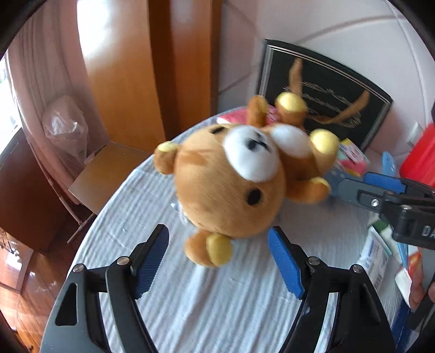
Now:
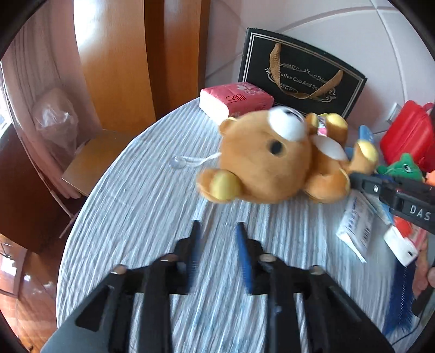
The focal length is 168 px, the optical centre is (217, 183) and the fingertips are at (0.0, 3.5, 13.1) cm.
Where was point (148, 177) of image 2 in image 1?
[149, 218]
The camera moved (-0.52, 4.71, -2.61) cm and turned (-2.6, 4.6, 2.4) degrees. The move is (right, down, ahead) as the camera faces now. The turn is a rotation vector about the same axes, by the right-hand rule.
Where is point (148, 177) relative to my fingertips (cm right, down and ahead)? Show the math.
Match in image 1: (149, 218)
Lens distortion: too large to triangulate
Depth by eye ≈ 21.6 cm
Right of the camera ≈ -9.3 cm
Down from the camera ≈ -0.8 cm
Offset = (right, down, depth) − fingertips = (-9.3, -0.8, 21.6) − (0.0, 3.5, 13.1) = (-9.3, -4.3, 8.5) cm
Between the fingers? no
